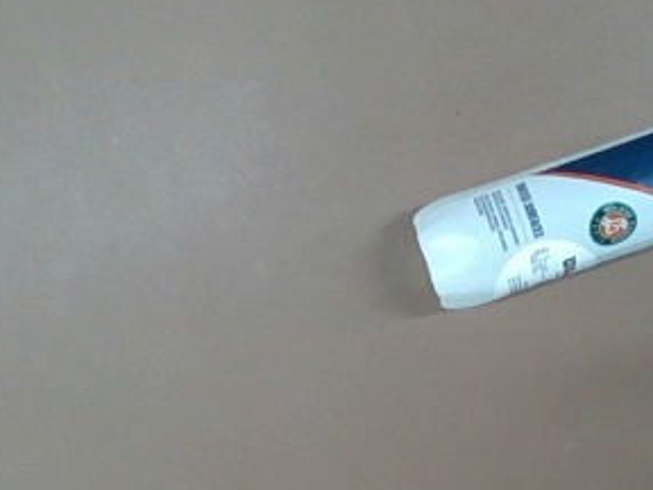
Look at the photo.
Prompt: Work out how far pixel <452, 232> is from the camera's viewpoint. Use millimetres. No need to be exact. Reply in plain English.
Response: The depth at pixel <452, 232> is 557 millimeters.

Prompt: Work out how far pixel <624, 166> is from pixel <32, 293>. Use millimetres. No need to be exact. Reply in plain English.
Response: Measured in 3D, the distance from pixel <624, 166> to pixel <32, 293> is 430 millimeters.

Prompt: What is the distance between the camera and pixel <173, 221>? Use millimetres. No need to be exact. Reply in plain English.
Response: Along the camera's viewing axis, pixel <173, 221> is 649 millimeters out.

